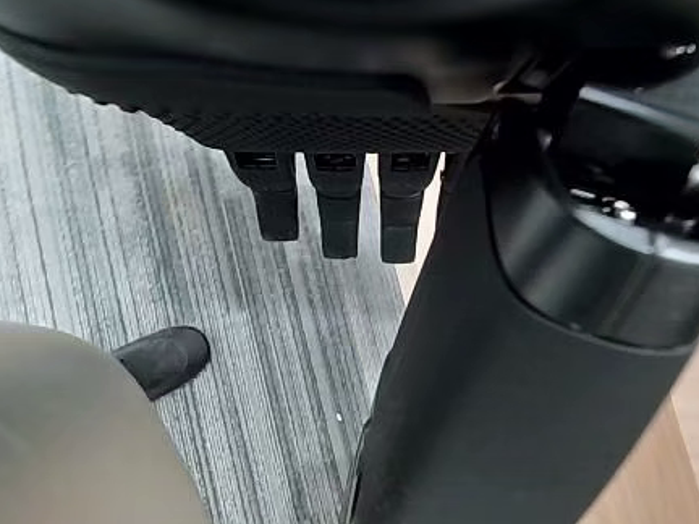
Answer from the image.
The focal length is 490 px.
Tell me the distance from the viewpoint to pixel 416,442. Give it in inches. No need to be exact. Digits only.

3

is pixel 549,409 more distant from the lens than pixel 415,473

No.

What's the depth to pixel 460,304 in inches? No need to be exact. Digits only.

3

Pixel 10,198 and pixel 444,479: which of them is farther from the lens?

pixel 10,198

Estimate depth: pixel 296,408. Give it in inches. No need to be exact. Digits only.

24

